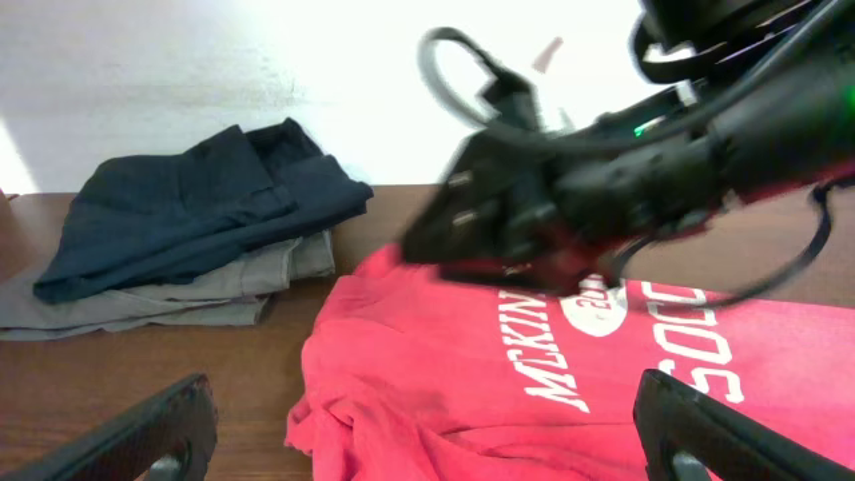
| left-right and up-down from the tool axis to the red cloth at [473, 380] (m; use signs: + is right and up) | [+0.033, -0.145] |
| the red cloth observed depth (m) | 0.300 |
